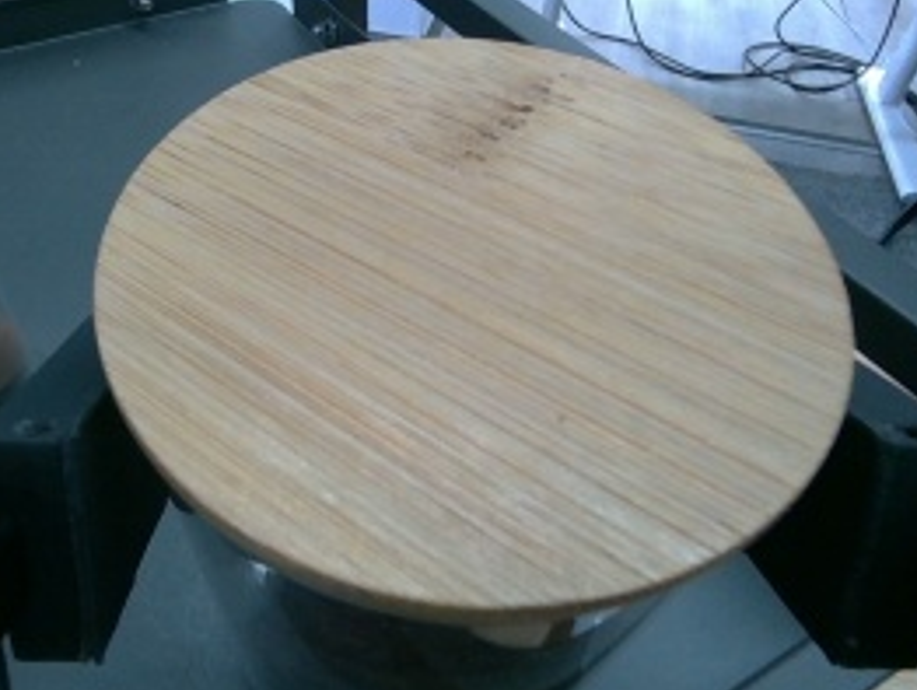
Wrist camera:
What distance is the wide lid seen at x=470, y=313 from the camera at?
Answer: Approximately 2.2in
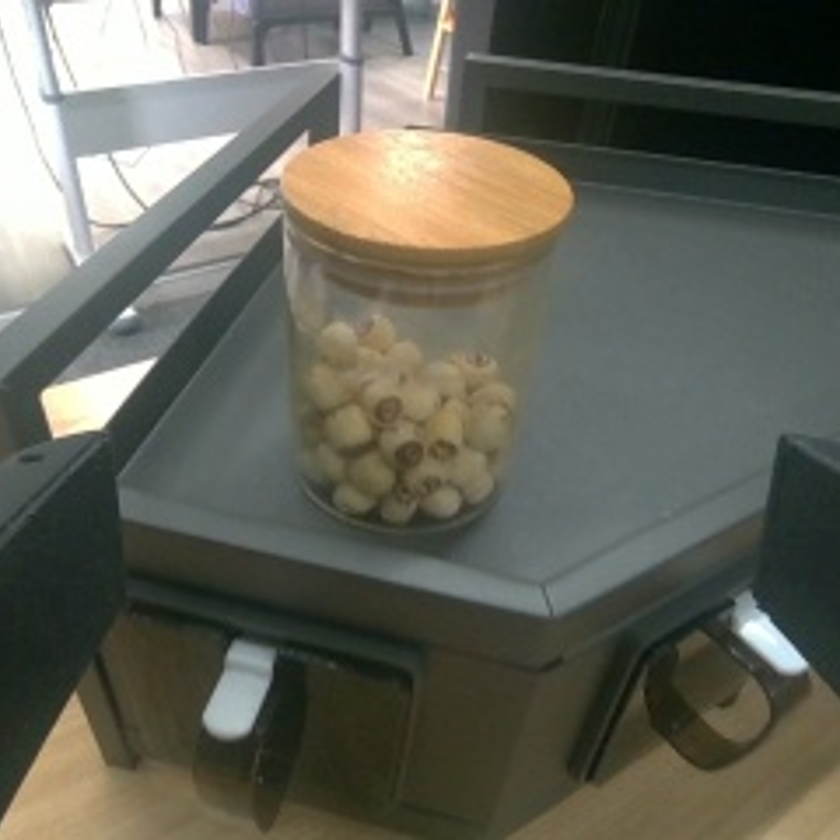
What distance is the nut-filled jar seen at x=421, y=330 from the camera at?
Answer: Approximately 6.1in
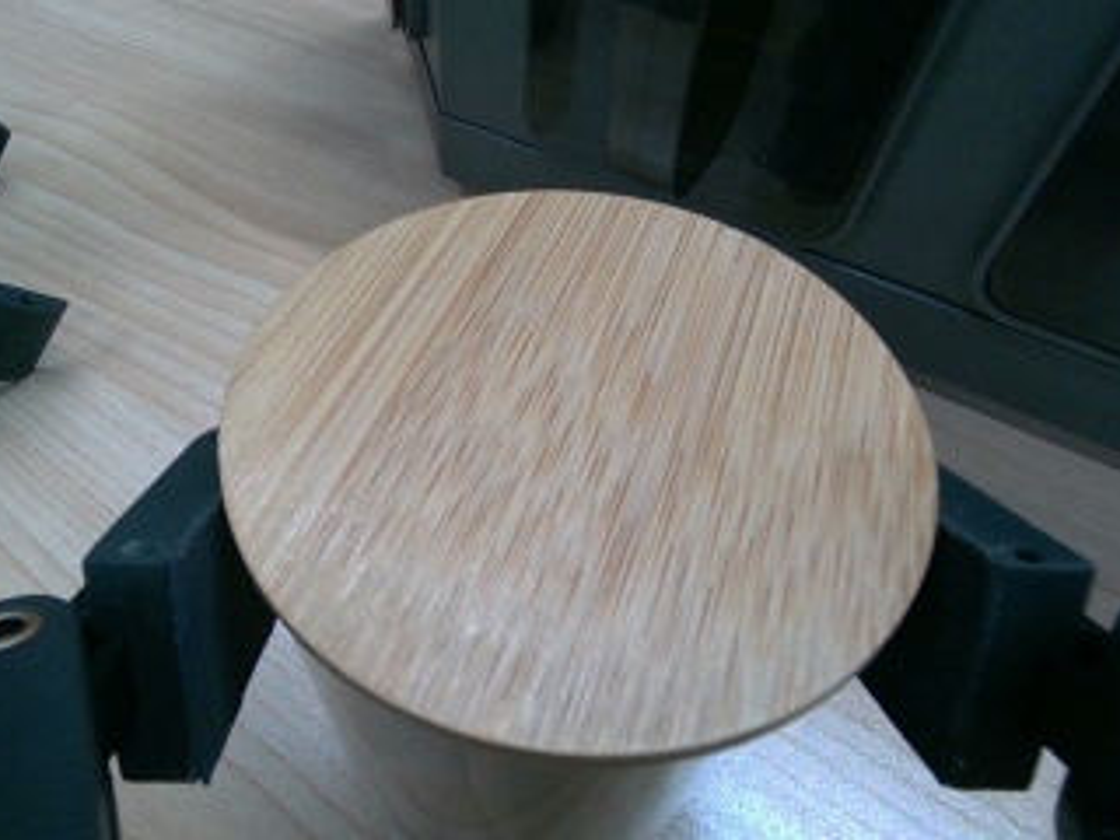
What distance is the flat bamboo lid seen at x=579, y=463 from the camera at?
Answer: Approximately 2.4in
